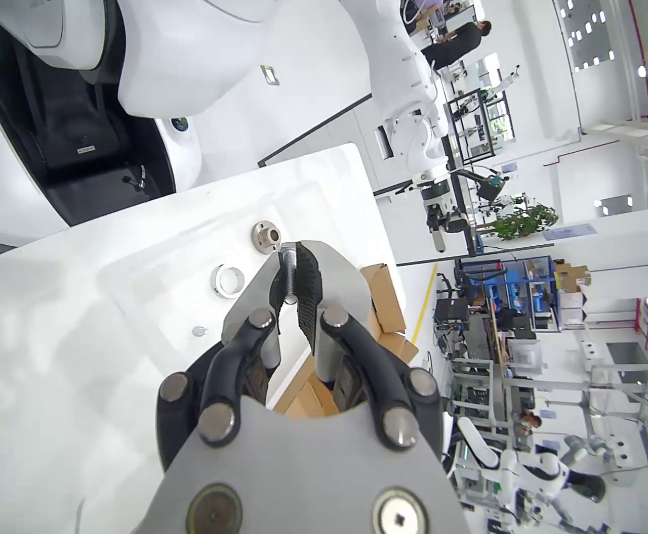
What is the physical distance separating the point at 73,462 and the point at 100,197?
1.879 feet

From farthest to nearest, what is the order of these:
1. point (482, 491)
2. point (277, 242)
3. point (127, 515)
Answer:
point (482, 491) > point (277, 242) > point (127, 515)

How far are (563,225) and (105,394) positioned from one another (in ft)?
20.612

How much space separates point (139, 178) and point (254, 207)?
1.477 feet

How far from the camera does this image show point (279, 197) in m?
0.444

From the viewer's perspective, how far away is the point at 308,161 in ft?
1.747

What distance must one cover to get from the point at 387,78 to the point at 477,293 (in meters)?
4.552

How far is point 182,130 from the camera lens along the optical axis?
644mm

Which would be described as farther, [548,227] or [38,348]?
[548,227]

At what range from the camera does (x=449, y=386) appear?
11.783 ft

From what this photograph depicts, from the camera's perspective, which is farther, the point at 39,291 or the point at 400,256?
the point at 400,256

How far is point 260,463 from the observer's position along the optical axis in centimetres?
5.1

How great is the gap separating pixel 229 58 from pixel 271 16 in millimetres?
69

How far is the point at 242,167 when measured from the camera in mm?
1213

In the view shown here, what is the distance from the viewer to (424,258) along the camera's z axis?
3.610 ft

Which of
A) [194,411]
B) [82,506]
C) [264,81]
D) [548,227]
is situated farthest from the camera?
[548,227]

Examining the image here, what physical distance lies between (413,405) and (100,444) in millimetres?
298

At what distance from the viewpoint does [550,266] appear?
3.873 meters

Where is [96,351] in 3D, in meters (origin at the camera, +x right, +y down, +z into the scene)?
(-0.200, 0.086, 0.226)

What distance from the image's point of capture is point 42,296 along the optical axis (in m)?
0.202

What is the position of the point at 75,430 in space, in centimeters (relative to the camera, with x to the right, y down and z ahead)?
(-20.7, 15.1, 20.3)

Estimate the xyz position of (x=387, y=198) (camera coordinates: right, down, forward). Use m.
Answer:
(0.328, -0.260, 1.011)

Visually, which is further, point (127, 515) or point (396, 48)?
point (396, 48)
